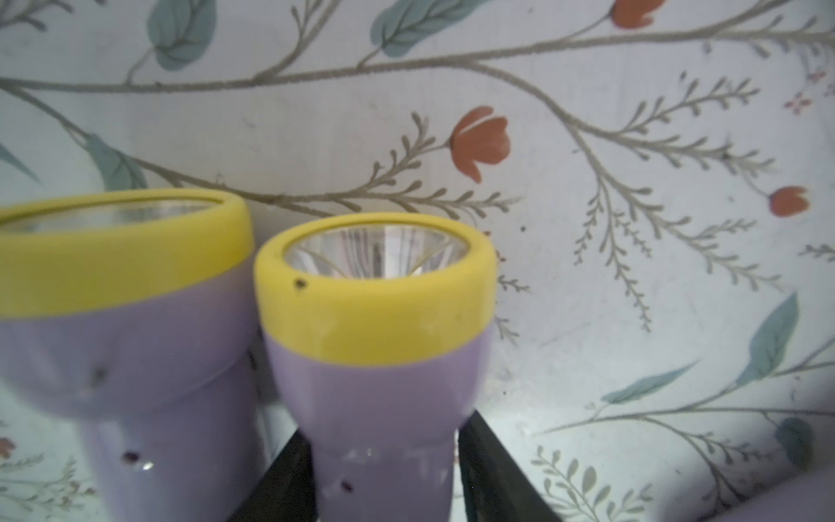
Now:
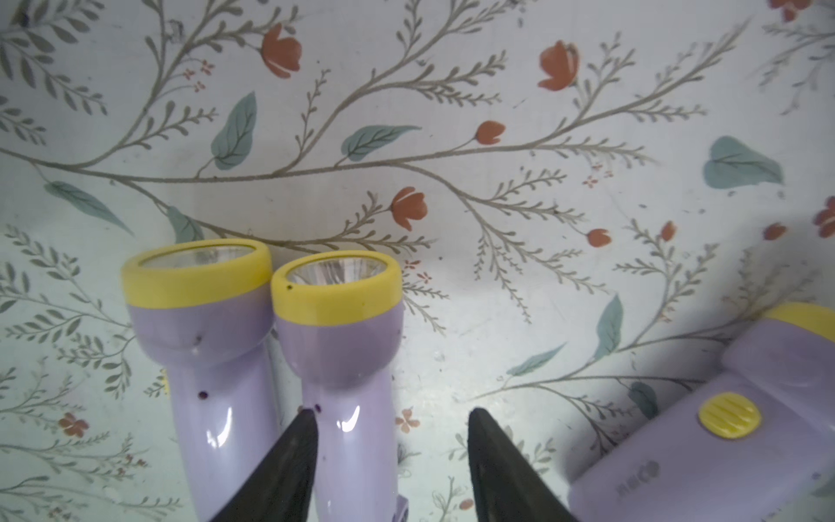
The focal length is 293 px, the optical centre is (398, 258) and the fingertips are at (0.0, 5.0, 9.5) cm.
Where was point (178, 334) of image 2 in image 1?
[60, 367]
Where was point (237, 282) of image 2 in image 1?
[182, 263]
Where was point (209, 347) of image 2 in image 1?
[125, 386]
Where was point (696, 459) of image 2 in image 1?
out of view
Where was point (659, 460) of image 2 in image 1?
out of view
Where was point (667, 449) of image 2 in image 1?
out of view
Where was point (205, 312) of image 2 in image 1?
[114, 323]
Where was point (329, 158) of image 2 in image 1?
[349, 51]
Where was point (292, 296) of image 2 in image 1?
[303, 301]
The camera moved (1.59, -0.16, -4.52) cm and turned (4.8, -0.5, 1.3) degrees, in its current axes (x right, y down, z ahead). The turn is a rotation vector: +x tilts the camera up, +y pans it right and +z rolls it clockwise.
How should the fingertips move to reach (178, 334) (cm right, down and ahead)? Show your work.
In image 1: (60, 367)
Lens distortion: small
Corrected for the turn = (60, 367) rotated by (-4.8, 0.5, -1.3) degrees = (57, 403)
Disparity in x = 57 − 178 = -121 px
Pixels from centre = 57 − 398 = -341 px
Depth = (focal length × move right − pixels from centre × move ahead) ÷ disparity = (293 × 1.59 − (-341) × (-4.52)) ÷ (-121) = (465.87 − 1541.32) ÷ (-121) = -1075.45 ÷ (-121) = 8.9 cm
Right of the camera = (x − centre x) × depth ÷ focal length = (178 − 398) × 8.9 ÷ 293 = -6.7 cm
Down from the camera = (y − centre y) × depth ÷ focal length = (334 − 258) × 8.9 ÷ 293 = 2.3 cm
From the fingertips = (right, down, depth) − fingertips = (-6.7, 2.3, 8.9) − (0.0, 5.0, 9.5) = (-6.7, -2.7, -0.6) cm
Between the fingers? no
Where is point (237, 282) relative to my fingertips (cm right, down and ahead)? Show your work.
In image 1: (182, 263)
Lens distortion: small
Corrected for the turn = (182, 263) rotated by (-4.8, 0.5, -1.3) degrees = (185, 292)
Disparity in x = 185 − 237 = -52 px
Pixels from centre = 185 − 398 = -213 px
Depth = (focal length × move right − pixels from centre × move ahead) ÷ disparity = (293 × 1.59 − (-213) × (-4.52)) ÷ (-52) = (465.87 − 962.76) ÷ (-52) = -496.89 ÷ (-52) = 9.6 cm
Right of the camera = (x − centre x) × depth ÷ focal length = (237 − 398) × 9.6 ÷ 293 = -5.3 cm
Down from the camera = (y − centre y) × depth ÷ focal length = (282 − 258) × 9.6 ÷ 293 = 0.8 cm
From the fingertips = (right, down, depth) − fingertips = (-5.3, 0.8, 9.6) − (0.0, 5.0, 9.5) = (-5.3, -4.2, 0.1) cm
Between the fingers? no
